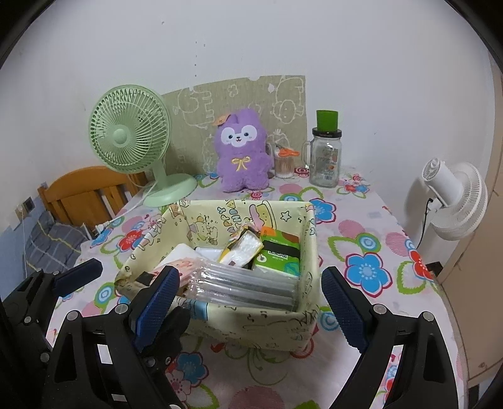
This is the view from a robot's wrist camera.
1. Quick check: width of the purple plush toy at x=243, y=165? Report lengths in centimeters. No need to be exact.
It's about 12 cm across.
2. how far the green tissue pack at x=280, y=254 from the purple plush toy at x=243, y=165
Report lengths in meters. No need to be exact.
They're about 0.28 m apart.
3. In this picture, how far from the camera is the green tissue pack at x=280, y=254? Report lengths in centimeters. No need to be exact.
21 cm from the camera.
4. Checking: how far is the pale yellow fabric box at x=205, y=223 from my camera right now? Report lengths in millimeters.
It's roughly 271 mm from the lens.
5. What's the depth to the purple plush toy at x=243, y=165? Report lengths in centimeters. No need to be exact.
Roughly 44 cm from the viewpoint.
